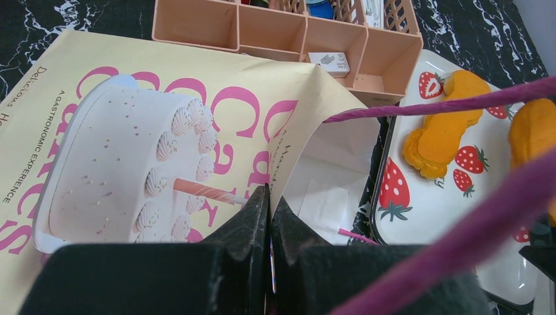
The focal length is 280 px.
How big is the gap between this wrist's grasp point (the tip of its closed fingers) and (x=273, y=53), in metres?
0.23

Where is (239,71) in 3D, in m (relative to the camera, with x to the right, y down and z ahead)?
(-0.024, -0.063, 0.202)

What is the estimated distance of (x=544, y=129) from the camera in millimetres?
380

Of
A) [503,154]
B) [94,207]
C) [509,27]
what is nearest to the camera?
[94,207]

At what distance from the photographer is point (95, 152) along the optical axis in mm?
150

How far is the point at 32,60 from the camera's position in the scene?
0.32 meters

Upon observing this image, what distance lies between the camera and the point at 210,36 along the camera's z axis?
0.34 meters

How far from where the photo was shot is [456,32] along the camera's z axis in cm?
53.3

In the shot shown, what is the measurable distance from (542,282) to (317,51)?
442 mm

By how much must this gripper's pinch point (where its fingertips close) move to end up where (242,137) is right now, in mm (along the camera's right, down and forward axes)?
(-18, -34, 40)

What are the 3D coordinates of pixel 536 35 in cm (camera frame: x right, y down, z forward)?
(56.3, -26.7, 59.8)

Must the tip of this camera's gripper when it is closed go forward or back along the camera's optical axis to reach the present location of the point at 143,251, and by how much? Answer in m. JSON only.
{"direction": "back", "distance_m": 0.115}

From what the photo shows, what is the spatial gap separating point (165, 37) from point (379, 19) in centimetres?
30.2

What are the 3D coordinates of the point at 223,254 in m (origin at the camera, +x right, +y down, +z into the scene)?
(-0.007, 0.013, 0.037)

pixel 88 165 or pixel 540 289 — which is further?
pixel 540 289

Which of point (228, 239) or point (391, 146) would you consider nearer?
point (228, 239)

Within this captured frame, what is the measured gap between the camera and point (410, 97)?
0.44 metres

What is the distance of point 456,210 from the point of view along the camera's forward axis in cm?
39.5

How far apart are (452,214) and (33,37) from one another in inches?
22.73

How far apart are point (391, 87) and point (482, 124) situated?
0.607 ft

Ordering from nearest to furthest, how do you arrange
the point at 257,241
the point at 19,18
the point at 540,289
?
1. the point at 257,241
2. the point at 19,18
3. the point at 540,289

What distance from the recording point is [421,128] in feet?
1.33

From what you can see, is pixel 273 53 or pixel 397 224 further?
pixel 397 224

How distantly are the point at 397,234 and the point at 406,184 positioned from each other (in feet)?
0.24

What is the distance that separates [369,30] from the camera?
1.145 feet

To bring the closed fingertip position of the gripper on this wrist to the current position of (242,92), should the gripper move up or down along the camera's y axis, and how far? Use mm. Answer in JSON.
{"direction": "up", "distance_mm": 66}

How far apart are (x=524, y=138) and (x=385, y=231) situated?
0.24m
